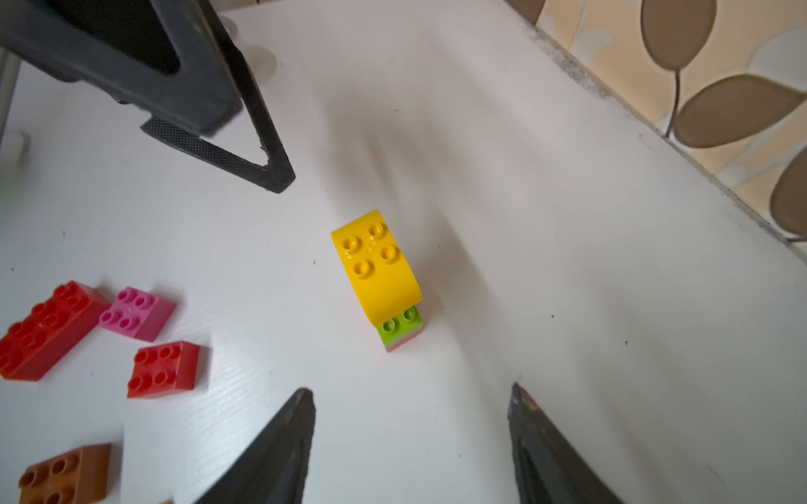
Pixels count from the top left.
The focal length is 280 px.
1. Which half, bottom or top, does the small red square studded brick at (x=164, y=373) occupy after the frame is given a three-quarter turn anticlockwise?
top
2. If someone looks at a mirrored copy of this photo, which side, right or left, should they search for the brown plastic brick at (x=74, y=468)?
right
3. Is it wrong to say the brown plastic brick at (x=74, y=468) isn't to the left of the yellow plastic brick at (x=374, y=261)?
yes
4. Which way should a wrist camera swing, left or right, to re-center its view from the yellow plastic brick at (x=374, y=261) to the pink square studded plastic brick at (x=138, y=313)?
left
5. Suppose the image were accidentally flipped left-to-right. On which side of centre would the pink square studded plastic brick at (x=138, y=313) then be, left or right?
right
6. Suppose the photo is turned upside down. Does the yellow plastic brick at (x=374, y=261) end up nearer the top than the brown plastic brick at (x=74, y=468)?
no
